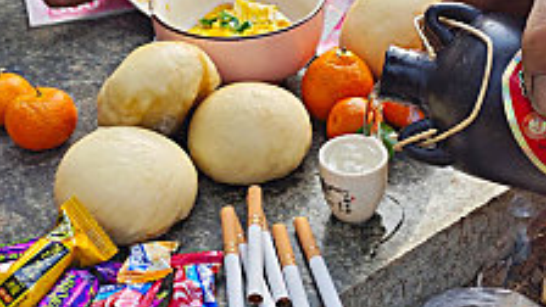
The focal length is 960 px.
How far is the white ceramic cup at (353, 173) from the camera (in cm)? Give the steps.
Edge pixels: (353, 134), (353, 224)
Real size ≈ 5.8 cm
Apparent size = 224 − 134 = 90 px
Distance from the camera = focal length × real size ÷ apparent size = 960 × 5.8 ÷ 90 = 61.9 cm
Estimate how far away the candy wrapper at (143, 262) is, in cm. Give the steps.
Edge pixels: (118, 268), (172, 269)
Real size ≈ 3.2 cm
Apparent size = √((172 − 118)² + (269 − 268)²) = 54 px
Distance from the camera = focal length × real size ÷ apparent size = 960 × 3.2 ÷ 54 = 56.9 cm
